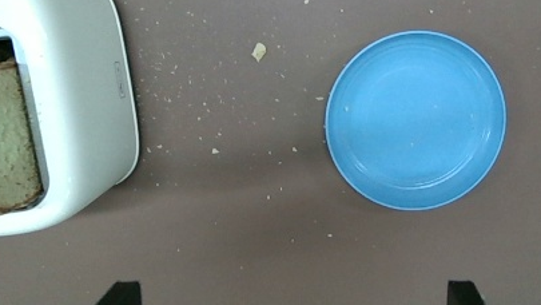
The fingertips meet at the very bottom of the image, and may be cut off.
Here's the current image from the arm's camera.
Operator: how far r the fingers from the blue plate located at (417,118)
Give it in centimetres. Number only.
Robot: 43.0
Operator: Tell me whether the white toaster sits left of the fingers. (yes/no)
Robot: yes
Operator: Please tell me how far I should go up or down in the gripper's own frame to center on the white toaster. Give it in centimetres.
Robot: 5.4 up
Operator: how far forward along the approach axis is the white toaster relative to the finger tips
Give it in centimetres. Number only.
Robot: 27.5
